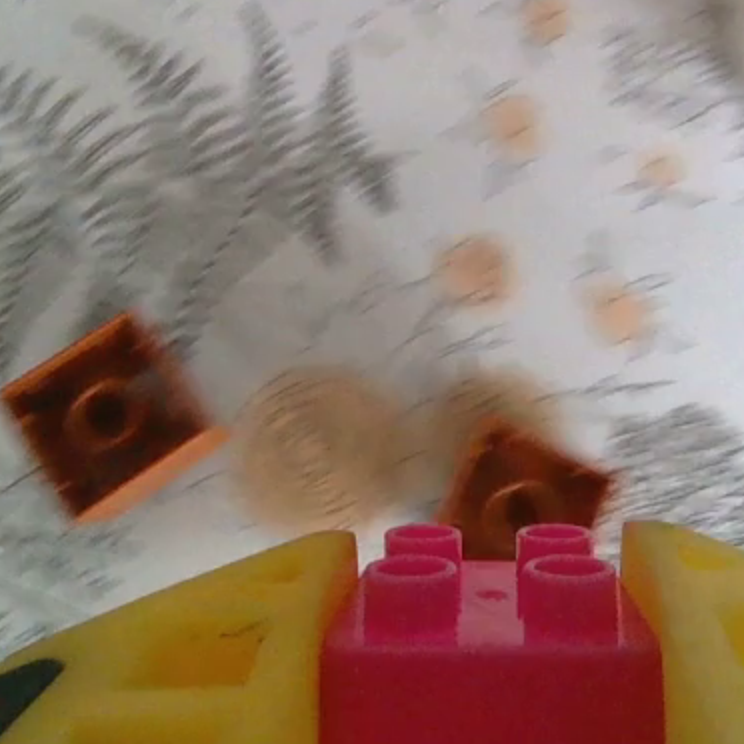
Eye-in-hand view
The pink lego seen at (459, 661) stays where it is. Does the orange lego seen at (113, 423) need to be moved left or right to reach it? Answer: right
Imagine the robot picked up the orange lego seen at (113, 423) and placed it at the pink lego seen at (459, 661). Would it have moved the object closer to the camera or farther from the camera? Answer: closer
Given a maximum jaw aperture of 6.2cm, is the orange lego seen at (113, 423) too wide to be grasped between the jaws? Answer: no
